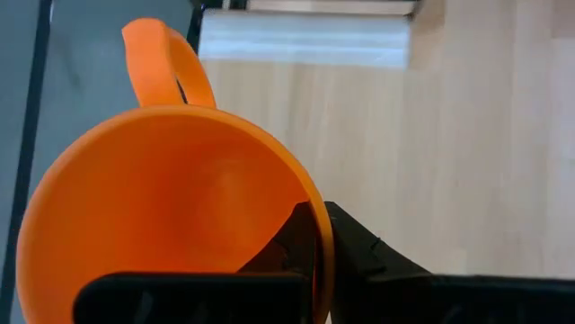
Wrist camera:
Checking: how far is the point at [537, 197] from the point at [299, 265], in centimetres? 46.2
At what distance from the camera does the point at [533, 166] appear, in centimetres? 38.9
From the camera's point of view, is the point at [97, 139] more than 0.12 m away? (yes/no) No
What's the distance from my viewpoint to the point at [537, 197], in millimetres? 384
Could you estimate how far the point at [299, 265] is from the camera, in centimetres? 6.1
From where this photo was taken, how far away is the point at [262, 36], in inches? 11.4
